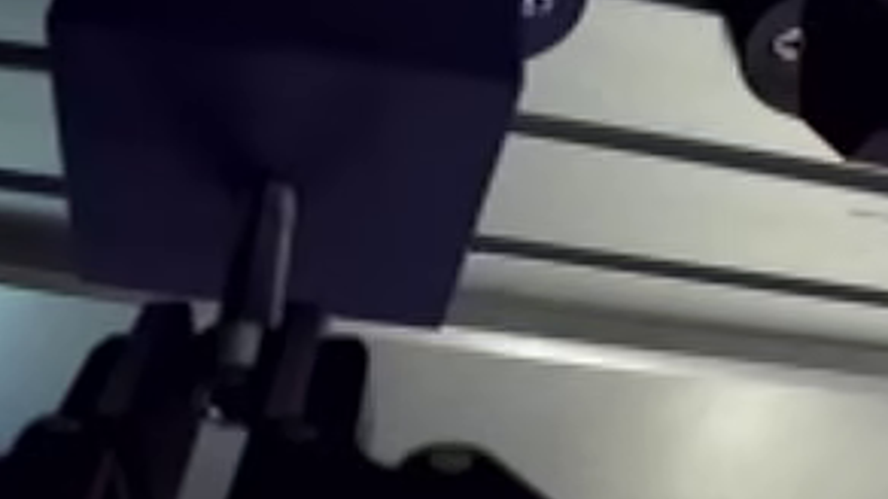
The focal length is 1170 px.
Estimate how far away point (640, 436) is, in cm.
39.0
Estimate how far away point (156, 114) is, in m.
0.187
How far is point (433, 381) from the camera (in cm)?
36.8
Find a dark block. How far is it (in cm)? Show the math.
Pixel: (281, 22)
Edges: (51, 16), (519, 75)
Apparent size = sqrt((519 - 51)^2 + (75 - 16)^2) = 472 px
Physical size: about 7.3 cm
Depth = focal length * physical size / apparent size = 1170 * 7.3 / 472 = 18.1 cm
